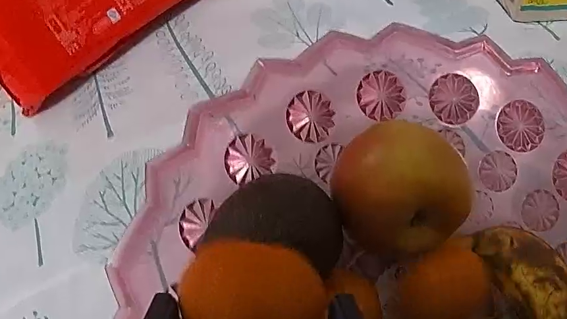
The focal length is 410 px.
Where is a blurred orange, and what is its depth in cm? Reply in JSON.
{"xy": [254, 300], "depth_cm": 10.5}
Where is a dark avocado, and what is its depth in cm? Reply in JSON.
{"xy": [277, 218], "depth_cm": 15.9}
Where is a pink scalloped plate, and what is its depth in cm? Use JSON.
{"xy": [542, 72], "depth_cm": 17.1}
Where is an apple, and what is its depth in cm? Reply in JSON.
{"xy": [402, 185], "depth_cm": 16.2}
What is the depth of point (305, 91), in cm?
21.5
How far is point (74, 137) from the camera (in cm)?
31.9
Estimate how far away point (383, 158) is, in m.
0.165
